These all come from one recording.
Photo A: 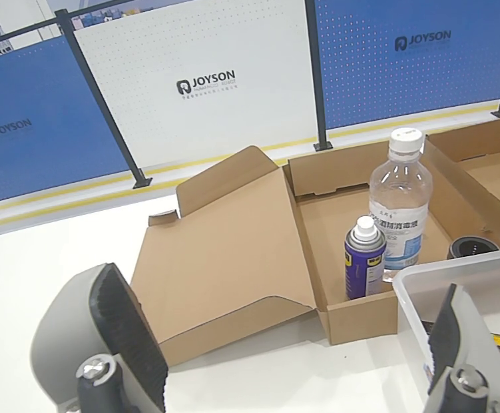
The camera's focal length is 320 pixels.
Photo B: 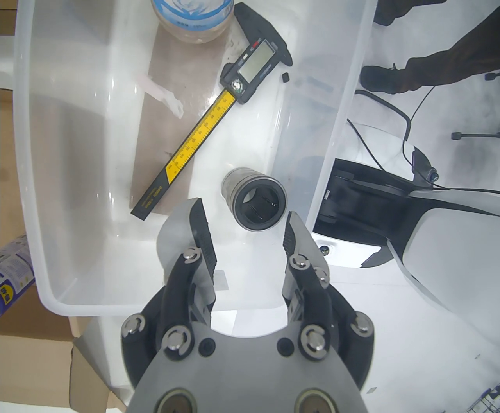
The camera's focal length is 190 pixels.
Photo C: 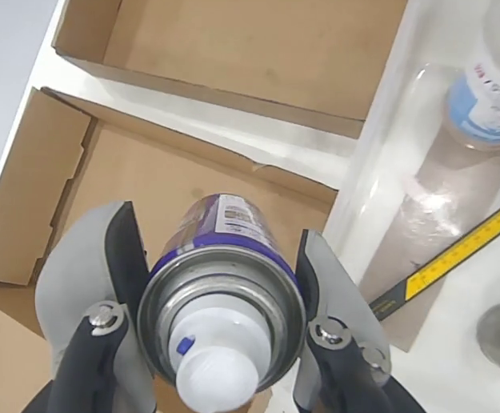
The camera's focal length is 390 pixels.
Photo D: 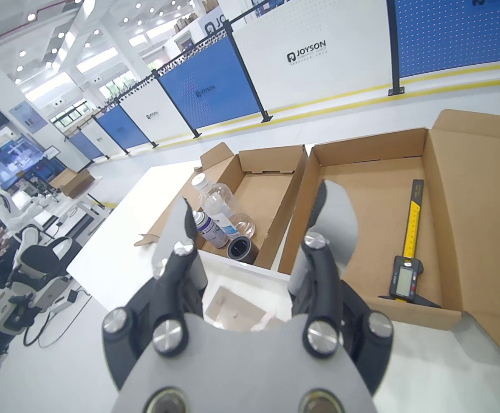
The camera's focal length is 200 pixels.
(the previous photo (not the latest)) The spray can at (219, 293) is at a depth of 3.8in.
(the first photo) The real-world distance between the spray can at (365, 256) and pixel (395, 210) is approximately 2.3in.
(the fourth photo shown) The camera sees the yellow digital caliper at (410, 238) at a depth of 12.1in.
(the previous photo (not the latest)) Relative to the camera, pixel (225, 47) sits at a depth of 15.5in.
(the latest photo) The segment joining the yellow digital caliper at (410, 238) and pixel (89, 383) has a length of 91.1in.
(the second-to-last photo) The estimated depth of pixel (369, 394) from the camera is 3.1in.
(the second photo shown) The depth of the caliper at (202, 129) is 7.4in.
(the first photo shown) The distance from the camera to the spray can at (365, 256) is 12.5in.
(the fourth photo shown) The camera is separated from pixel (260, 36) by 78.2in.
